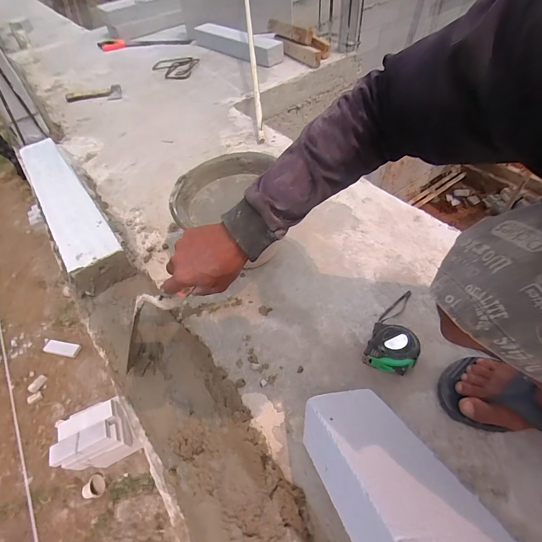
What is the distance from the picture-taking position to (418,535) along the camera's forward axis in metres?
0.252

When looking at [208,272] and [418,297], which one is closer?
[208,272]

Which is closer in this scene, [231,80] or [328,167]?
[328,167]

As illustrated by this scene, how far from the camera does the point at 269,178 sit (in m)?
0.369

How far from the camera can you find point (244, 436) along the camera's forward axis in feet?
1.521

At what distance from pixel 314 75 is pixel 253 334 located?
3.928 ft

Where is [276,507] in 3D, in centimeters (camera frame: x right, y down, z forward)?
(0.7, 29.2, 38.2)

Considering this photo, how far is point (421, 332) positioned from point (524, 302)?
15.87 inches

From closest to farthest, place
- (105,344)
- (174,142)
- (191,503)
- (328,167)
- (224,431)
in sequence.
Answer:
1. (328,167)
2. (191,503)
3. (224,431)
4. (105,344)
5. (174,142)

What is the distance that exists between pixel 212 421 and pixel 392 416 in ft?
0.808

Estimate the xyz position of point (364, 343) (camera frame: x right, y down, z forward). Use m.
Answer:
(0.167, 0.129, 0.556)

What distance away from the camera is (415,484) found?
296 mm

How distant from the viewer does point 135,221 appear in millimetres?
809

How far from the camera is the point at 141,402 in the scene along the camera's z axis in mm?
475

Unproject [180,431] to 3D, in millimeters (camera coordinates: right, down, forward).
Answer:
(-128, 229, 440)

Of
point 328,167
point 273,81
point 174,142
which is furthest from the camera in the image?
point 273,81

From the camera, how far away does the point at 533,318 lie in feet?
0.622

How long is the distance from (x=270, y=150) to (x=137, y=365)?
0.748 metres

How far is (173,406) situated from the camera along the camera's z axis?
461mm

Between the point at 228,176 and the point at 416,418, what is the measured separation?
1.913 feet

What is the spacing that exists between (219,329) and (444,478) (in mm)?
408

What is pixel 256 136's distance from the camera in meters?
1.006

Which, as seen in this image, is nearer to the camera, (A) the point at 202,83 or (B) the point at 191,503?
(B) the point at 191,503
